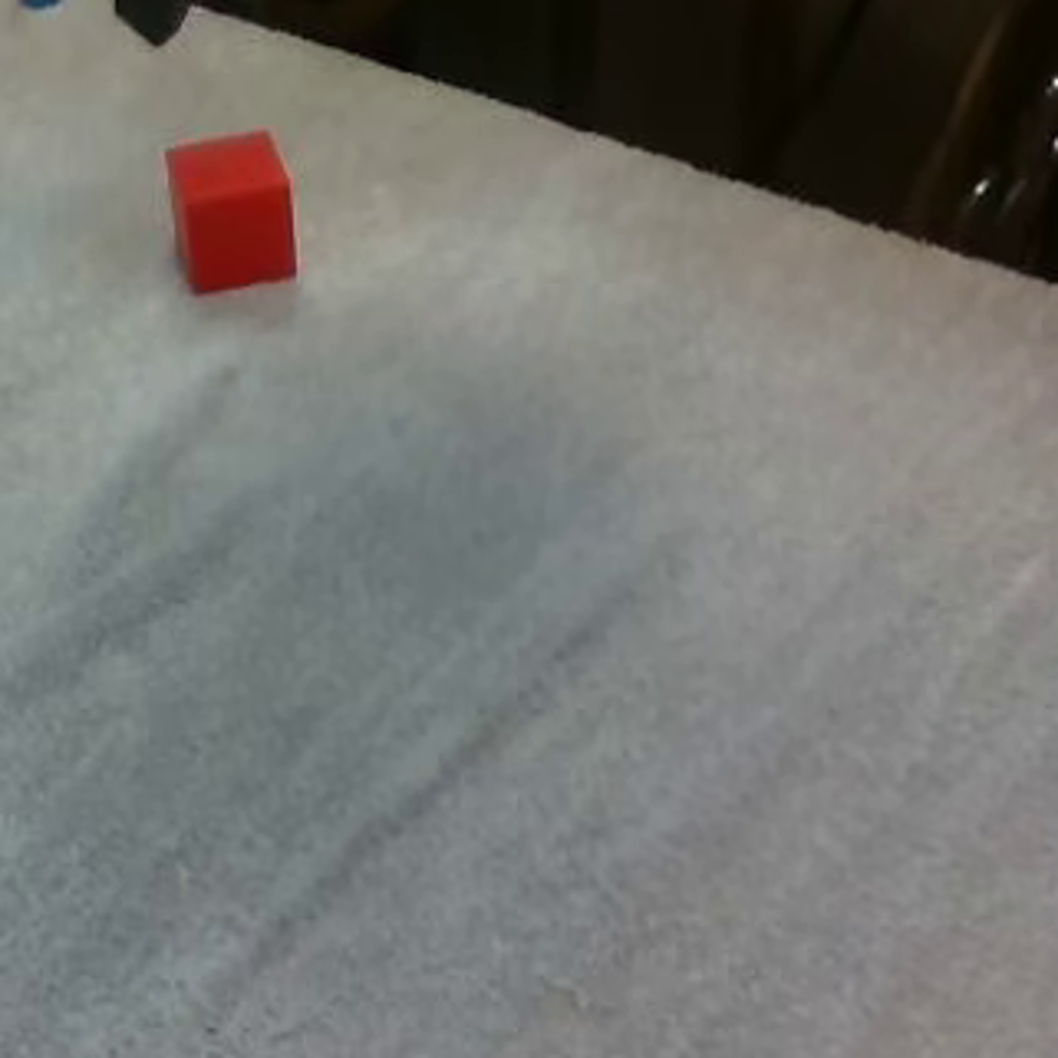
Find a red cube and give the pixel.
[232, 215]
